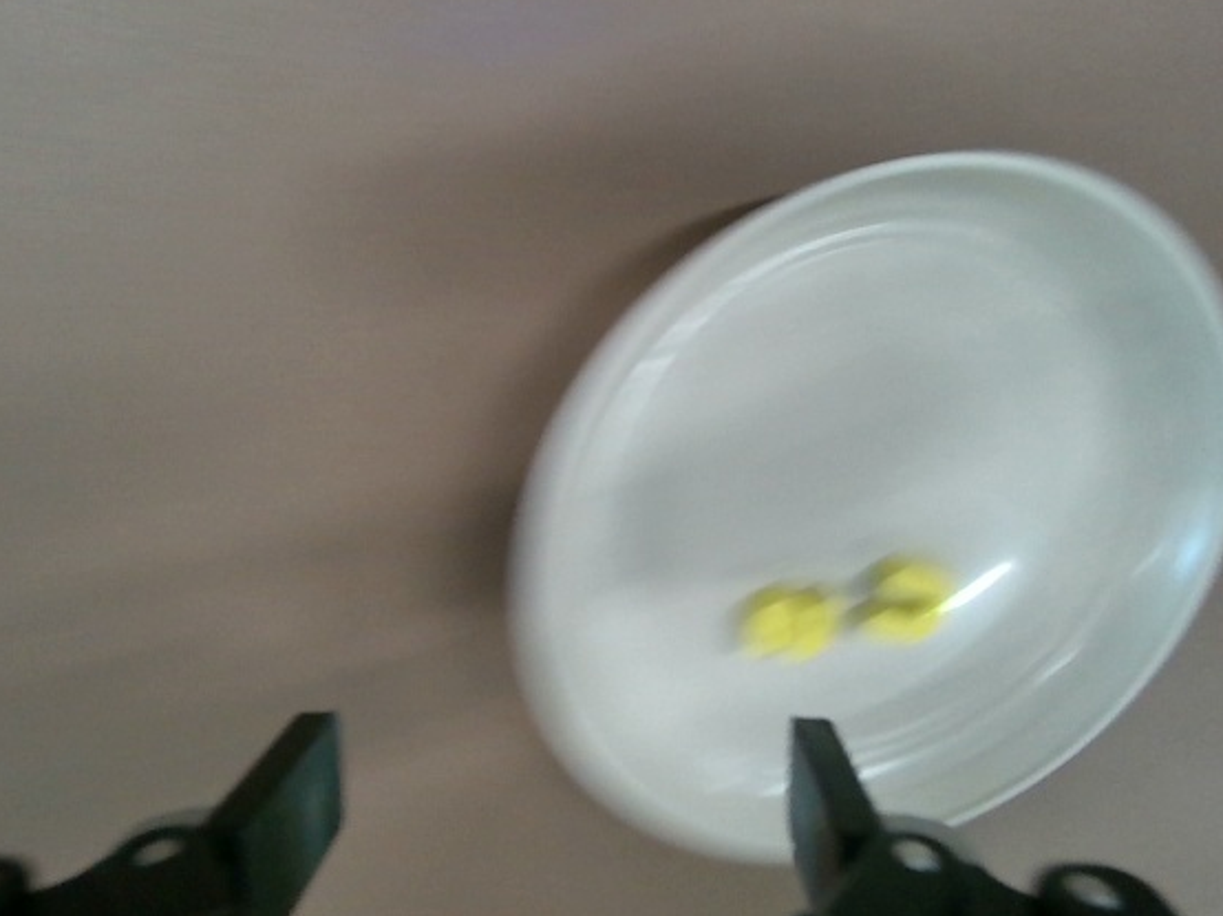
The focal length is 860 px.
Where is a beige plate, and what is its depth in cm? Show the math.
Location: (645, 451)
Edge pixels: (567, 767), (1193, 245)
Size in pixels = sqrt((1193 - 567)**2 + (767 - 245)**2) = 815 px
Actual size ~ 21.8 cm
Distance = focal length * actual size / size in pixels = 860 * 21.8 / 815 = 23.0 cm
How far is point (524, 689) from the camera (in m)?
0.239
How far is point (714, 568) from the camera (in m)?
0.230
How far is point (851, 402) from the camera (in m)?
0.223
